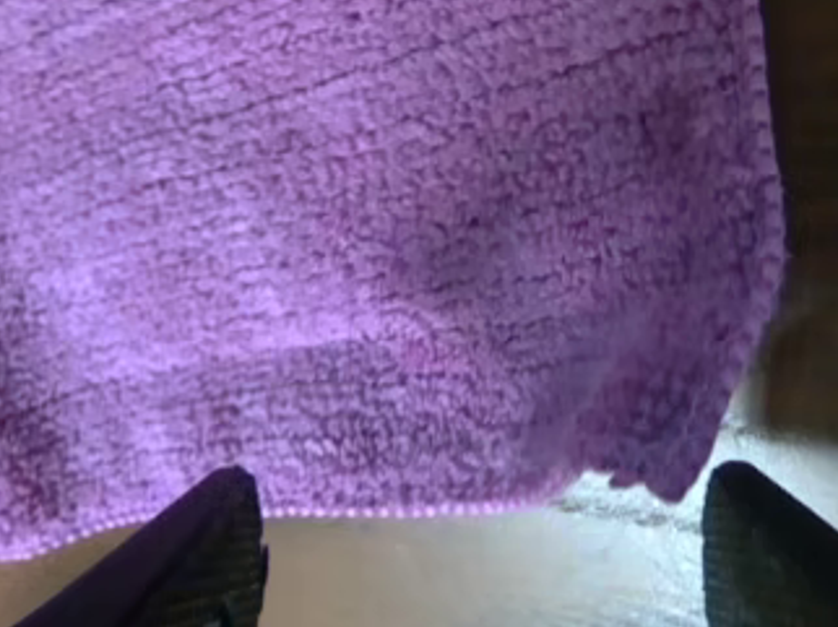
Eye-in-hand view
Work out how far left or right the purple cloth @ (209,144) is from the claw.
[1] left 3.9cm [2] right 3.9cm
1
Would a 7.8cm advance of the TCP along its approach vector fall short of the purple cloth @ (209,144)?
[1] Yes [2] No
2
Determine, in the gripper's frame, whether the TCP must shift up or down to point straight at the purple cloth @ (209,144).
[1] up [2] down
1
